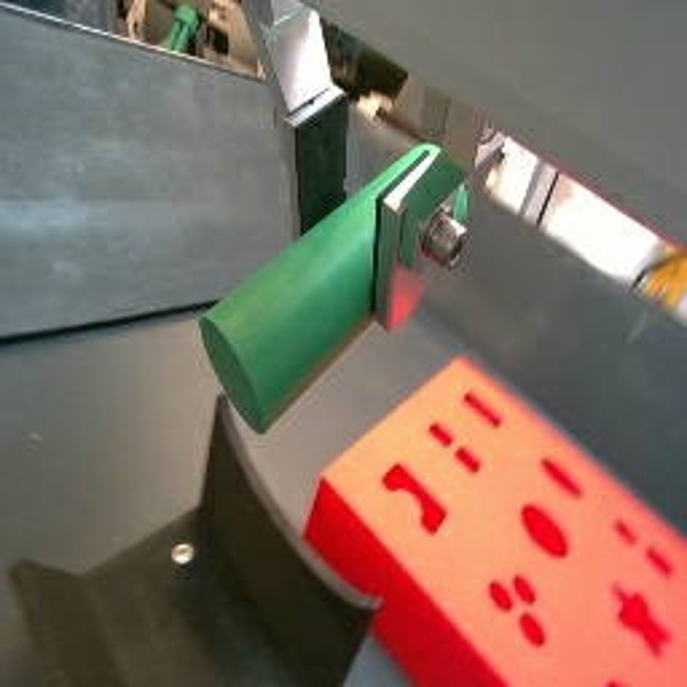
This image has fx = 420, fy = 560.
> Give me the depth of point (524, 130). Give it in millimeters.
63
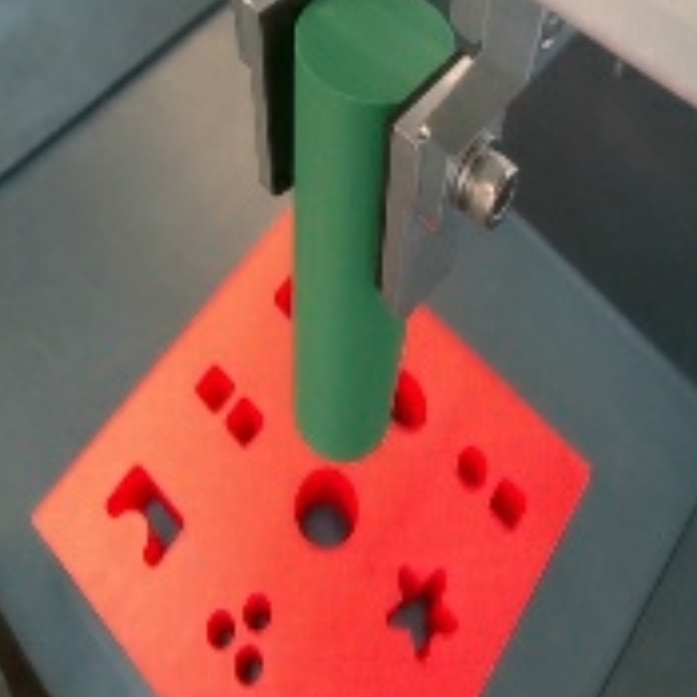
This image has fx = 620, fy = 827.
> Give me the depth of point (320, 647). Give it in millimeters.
327
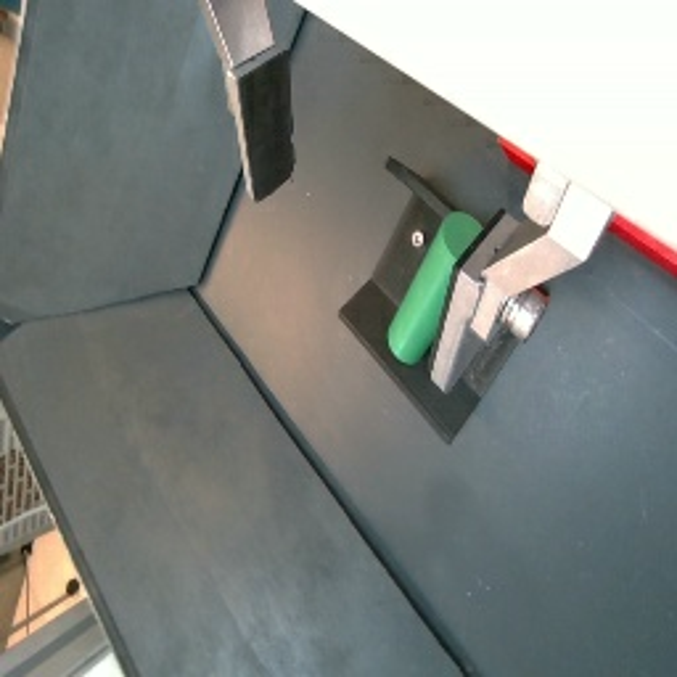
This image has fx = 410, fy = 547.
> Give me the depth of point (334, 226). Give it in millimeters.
385
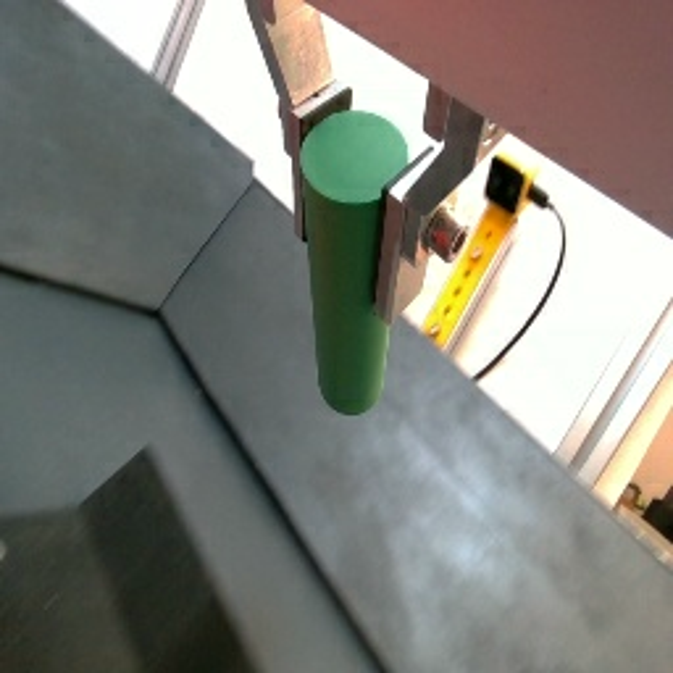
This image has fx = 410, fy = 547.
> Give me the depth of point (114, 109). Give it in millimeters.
419
